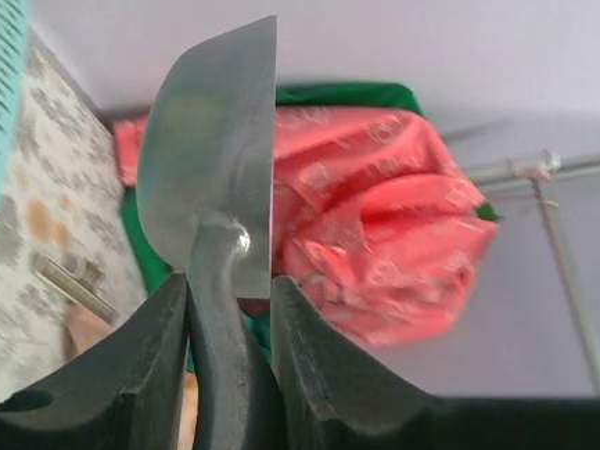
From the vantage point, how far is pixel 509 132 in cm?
93.9

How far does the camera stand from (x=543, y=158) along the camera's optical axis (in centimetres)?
86.1

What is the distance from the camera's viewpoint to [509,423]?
0.112 ft

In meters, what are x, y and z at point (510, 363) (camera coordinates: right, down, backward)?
(0.322, 0.213, -0.960)

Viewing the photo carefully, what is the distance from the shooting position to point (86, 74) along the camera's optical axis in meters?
0.664

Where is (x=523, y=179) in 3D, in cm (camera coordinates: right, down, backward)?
(31.3, -6.6, -87.7)

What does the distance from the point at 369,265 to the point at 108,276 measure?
366 millimetres

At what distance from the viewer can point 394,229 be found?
80.4cm

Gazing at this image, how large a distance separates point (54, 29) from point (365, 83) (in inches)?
14.99

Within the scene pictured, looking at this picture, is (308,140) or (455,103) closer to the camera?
(308,140)

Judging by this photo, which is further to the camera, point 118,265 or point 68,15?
point 118,265

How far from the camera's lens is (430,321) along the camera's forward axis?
958 mm

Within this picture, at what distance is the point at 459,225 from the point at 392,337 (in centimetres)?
23.9

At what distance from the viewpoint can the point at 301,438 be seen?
0.267 feet

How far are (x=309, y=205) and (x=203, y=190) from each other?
2.087 feet

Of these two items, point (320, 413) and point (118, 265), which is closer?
point (320, 413)

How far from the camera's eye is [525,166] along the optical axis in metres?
0.864

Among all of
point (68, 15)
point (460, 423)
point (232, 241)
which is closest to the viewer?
point (460, 423)

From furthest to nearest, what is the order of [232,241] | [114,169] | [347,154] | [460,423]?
1. [347,154]
2. [114,169]
3. [232,241]
4. [460,423]

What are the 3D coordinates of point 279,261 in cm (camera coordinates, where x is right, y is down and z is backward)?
(-3.4, 5.4, -90.6)

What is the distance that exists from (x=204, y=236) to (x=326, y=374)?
6.9cm

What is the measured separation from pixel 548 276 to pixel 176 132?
3.089 ft

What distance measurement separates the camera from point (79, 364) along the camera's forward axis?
85mm
